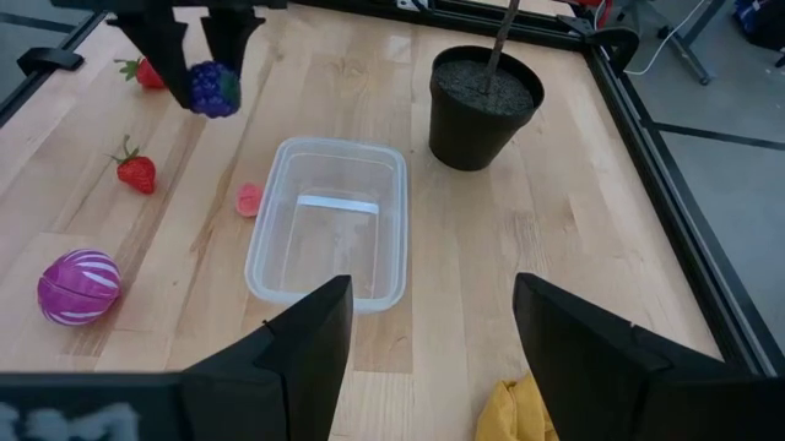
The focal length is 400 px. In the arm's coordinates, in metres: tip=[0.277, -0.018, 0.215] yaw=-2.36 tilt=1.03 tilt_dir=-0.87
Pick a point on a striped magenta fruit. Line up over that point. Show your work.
Striped magenta fruit: pixel (80, 281)
Where the gripper would land: (363, 438)
Error right in the image: about -0.208 m
Error up in the image: about 0.083 m
Image right, in the arm's axes = (cos(yaw), sin(yaw)) = (cos(-2.36), sin(-2.36)) = (-0.710, -0.704)
Image up, in the arm's axes = (-sin(yaw), cos(yaw)) = (0.704, -0.710)
Move = error right * image right + error up * image up = -0.208 * (-0.710, -0.704) + 0.083 * (0.704, -0.710) = (0.206, 0.088) m
New position = tip + move = (0.277, -0.018) + (0.206, 0.088) = (0.483, 0.070) m
Length of the move = sqrt(0.206^2 + 0.088^2) = 0.224 m
Already lined up (within 0.02 m)? 0.224 >= 0.02, so no
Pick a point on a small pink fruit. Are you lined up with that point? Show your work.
Small pink fruit: pixel (249, 194)
Where the gripper would land: (363, 438)
Error right in the image: about -0.121 m
Error up in the image: about 0.199 m
Image right, in the arm's axes = (cos(yaw), sin(yaw)) = (cos(-2.36), sin(-2.36)) = (-0.710, -0.704)
Image up, in the arm's axes = (-sin(yaw), cos(yaw)) = (0.704, -0.710)
Move = error right * image right + error up * image up = -0.121 * (-0.710, -0.704) + 0.199 * (0.704, -0.710) = (0.226, -0.056) m
New position = tip + move = (0.277, -0.018) + (0.226, -0.056) = (0.503, -0.074) m
Length of the move = sqrt(0.226^2 + (-0.056)^2) = 0.233 m
Lined up (within 0.02 m)? 0.233 >= 0.02, so no
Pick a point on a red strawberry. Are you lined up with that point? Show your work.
Red strawberry: pixel (137, 167)
Where the gripper would land: (363, 438)
Error right in the image: about -0.223 m
Error up in the image: about 0.208 m
Image right, in the arm's axes = (cos(yaw), sin(yaw)) = (cos(-2.36), sin(-2.36)) = (-0.710, -0.704)
Image up, in the arm's axes = (-sin(yaw), cos(yaw)) = (0.704, -0.710)
Move = error right * image right + error up * image up = -0.223 * (-0.710, -0.704) + 0.208 * (0.704, -0.710) = (0.305, 0.009) m
New position = tip + move = (0.277, -0.018) + (0.305, 0.009) = (0.582, -0.009) m
Length of the move = sqrt(0.305^2 + 0.009^2) = 0.305 m
Lined up (within 0.02 m)? 0.305 >= 0.02, so no
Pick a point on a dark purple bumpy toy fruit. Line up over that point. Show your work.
Dark purple bumpy toy fruit: pixel (214, 80)
Where the gripper would land: (363, 438)
Error right in the image: about -0.152 m
Error up in the image: about 0.251 m
Image right, in the arm's axes = (cos(yaw), sin(yaw)) = (cos(-2.36), sin(-2.36)) = (-0.710, -0.704)
Image up, in the arm's axes = (-sin(yaw), cos(yaw)) = (0.704, -0.710)
Move = error right * image right + error up * image up = -0.152 * (-0.710, -0.704) + 0.251 * (0.704, -0.710) = (0.285, -0.071) m
New position = tip + move = (0.277, -0.018) + (0.285, -0.071) = (0.562, -0.089) m
Length of the move = sqrt(0.285^2 + (-0.071)^2) = 0.294 m
Already lined up (within 0.02 m)? 0.294 >= 0.02, so no
